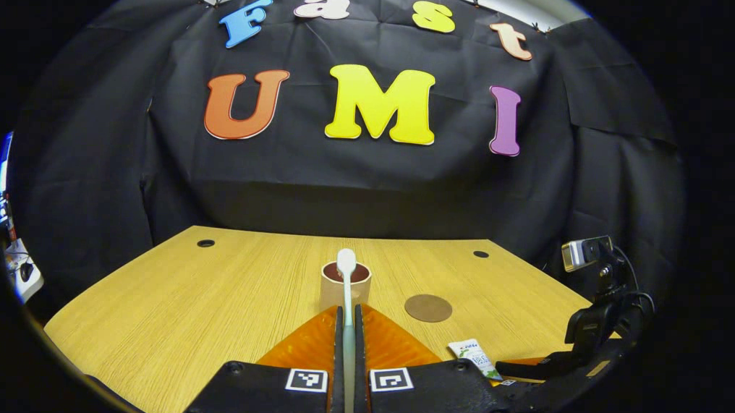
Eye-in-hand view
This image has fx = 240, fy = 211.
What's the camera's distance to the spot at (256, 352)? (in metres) 0.209 meters
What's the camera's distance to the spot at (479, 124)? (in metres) 0.679 meters
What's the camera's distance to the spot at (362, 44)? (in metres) 0.617 meters
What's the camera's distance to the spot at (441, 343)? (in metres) 0.263 meters
